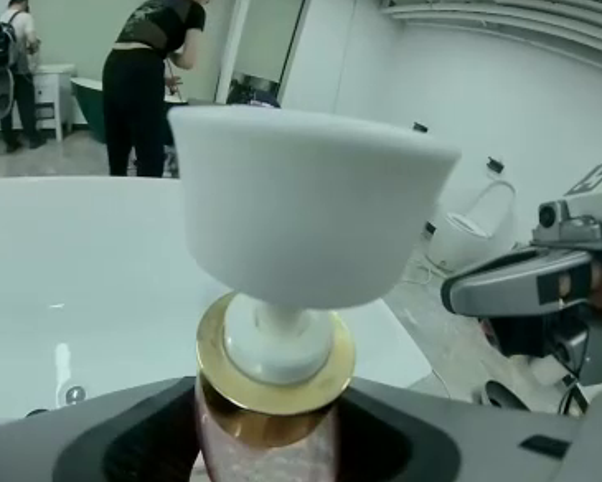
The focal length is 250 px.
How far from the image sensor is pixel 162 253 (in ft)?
2.500

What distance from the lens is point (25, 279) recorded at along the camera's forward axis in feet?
1.651

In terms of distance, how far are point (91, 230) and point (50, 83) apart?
253.7 cm

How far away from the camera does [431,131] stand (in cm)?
305.7

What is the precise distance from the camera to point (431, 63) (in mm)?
2912

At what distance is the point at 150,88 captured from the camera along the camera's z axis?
0.908 m

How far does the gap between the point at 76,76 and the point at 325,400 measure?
3.721 meters

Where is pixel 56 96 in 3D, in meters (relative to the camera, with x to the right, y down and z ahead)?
(-2.361, -1.549, 1.590)

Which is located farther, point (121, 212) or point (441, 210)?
point (441, 210)

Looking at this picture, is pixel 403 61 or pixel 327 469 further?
pixel 403 61

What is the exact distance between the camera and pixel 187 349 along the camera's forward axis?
75.5cm

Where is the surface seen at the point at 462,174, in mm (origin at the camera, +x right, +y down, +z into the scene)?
(1916, -786, 2760)

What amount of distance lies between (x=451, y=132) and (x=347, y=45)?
1.838 meters

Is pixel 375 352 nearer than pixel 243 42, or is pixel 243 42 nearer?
pixel 375 352

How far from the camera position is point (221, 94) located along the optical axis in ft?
9.521

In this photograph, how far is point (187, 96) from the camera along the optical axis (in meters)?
2.788

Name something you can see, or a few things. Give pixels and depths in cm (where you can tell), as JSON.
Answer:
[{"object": "bottle", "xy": [268, 451]}, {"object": "gold collar", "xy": [277, 396], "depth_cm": 7.1}]

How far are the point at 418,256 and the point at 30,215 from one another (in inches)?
105.50
